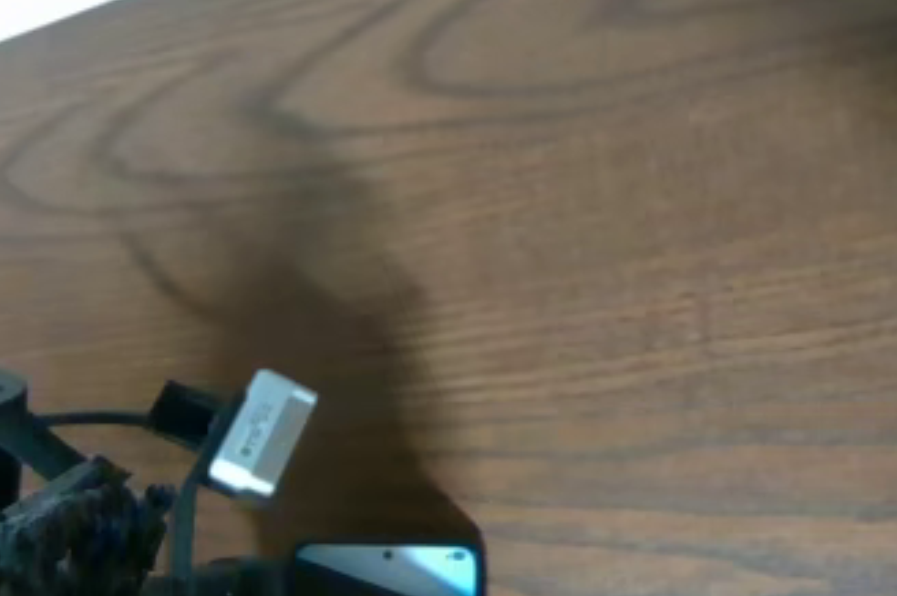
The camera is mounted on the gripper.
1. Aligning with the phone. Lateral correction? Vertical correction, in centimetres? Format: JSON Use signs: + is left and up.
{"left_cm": 4.9, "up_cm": -21.2}
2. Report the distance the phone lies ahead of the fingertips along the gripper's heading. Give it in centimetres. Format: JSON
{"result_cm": 18.3}
